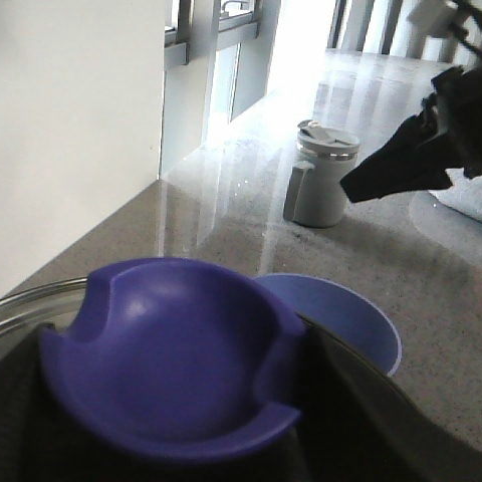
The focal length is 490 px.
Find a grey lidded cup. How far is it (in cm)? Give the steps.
Pixel: (319, 175)
Endpoints: (312, 227), (330, 126)
Apparent size = √((330 - 312)² + (227 - 126)²) = 103 px
Real size ≈ 14.7 cm
Distance from the camera = focal length × real size / apparent size = 490 × 14.7 / 103 = 69.9 cm
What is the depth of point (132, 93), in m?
0.66
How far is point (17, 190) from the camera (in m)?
0.49
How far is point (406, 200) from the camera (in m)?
0.81
